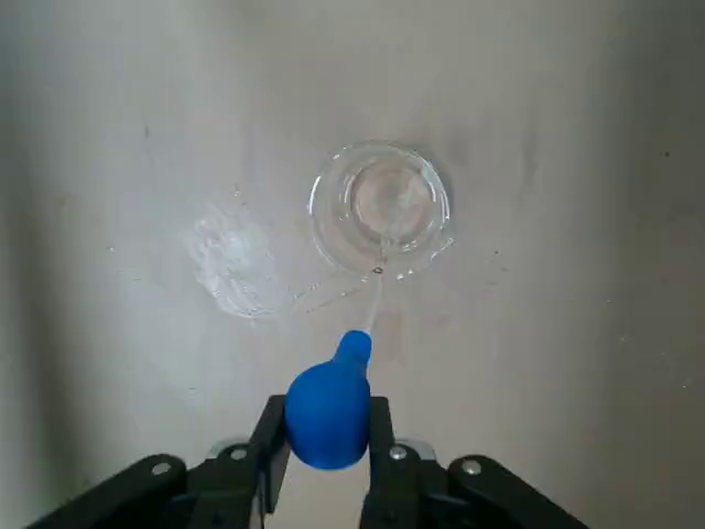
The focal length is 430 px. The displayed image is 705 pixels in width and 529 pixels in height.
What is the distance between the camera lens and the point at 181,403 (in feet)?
1.550

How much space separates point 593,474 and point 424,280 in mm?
253

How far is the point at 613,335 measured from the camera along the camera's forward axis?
1.255ft

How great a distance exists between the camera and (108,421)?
1.621ft

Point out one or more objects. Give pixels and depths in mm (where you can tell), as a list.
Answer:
- pipette (328,417): 132 mm
- beaker (380,208)

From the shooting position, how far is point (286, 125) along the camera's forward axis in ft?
1.284

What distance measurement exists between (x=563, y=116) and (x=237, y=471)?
368 mm

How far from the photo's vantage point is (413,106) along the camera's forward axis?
0.370m

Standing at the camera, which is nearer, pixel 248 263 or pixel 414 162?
pixel 414 162

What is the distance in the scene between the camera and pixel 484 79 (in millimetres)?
358

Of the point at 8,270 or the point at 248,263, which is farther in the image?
the point at 8,270

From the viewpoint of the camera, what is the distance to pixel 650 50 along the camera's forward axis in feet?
1.098

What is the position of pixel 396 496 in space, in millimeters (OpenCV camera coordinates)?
(9, 47, 86)

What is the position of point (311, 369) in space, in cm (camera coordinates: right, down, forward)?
(-1.5, 3.6, 14.8)

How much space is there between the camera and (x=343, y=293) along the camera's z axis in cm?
41.6

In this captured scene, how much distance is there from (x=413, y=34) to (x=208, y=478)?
1.210ft

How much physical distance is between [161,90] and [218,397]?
0.318 m

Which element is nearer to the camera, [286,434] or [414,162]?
[286,434]
